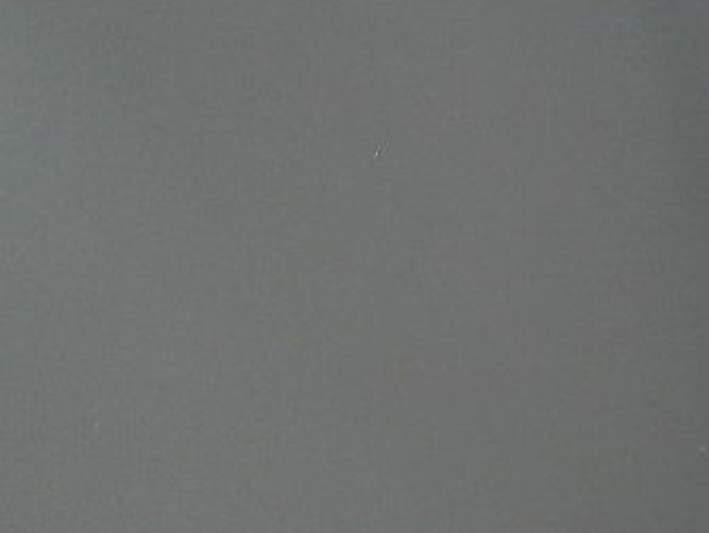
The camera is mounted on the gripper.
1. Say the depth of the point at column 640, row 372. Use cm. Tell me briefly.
It's about 37.4 cm away.
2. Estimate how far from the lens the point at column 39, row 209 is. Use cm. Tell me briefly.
That's 39.4 cm.
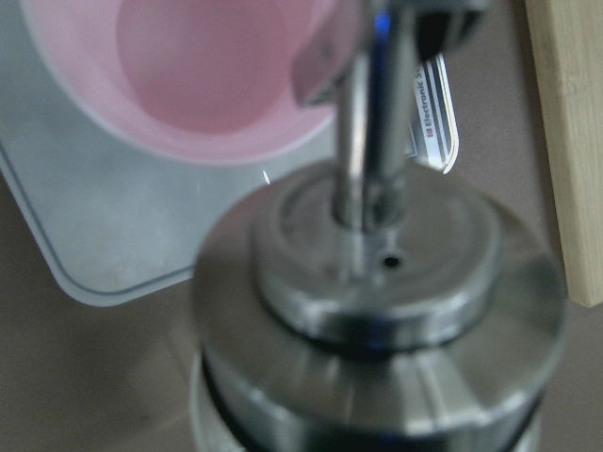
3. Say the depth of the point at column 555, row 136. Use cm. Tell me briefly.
It's about 25.3 cm away.
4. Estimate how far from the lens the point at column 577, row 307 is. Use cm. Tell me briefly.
That's 29.8 cm.
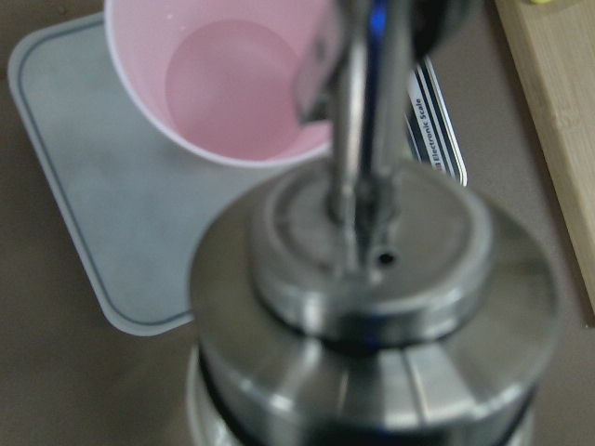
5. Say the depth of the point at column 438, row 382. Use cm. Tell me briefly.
It's about 8.7 cm away.
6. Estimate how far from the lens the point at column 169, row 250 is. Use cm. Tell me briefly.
That's 19.7 cm.
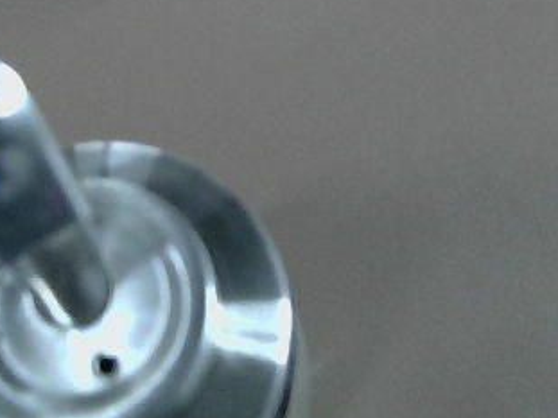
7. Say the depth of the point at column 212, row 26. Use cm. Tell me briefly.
It's about 33.1 cm away.
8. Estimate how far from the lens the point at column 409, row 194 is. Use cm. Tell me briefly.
That's 29.9 cm.
